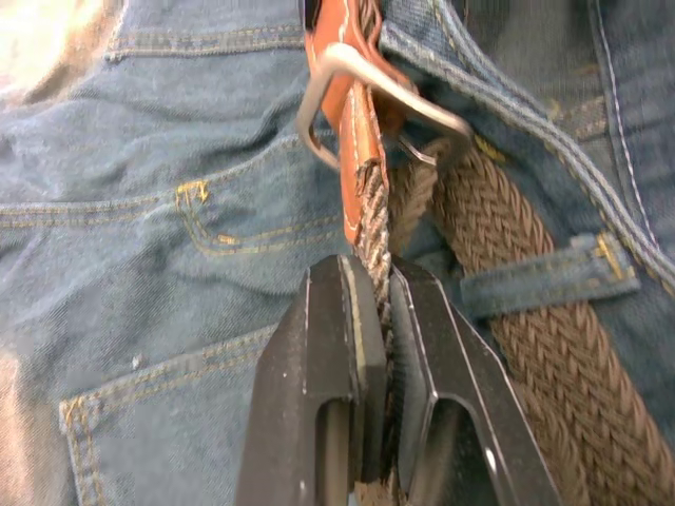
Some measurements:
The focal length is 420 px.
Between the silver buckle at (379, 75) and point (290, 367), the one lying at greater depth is the silver buckle at (379, 75).
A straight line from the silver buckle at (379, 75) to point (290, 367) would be 61 mm long.
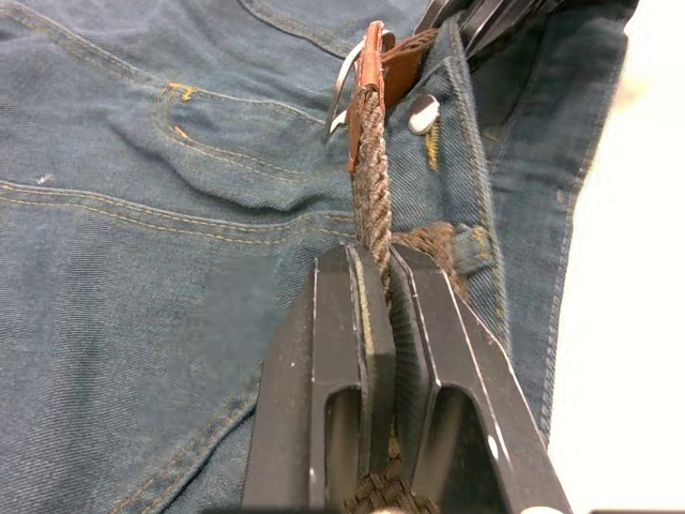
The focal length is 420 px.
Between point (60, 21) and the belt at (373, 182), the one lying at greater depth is point (60, 21).
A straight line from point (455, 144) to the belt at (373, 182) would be 34 mm long.
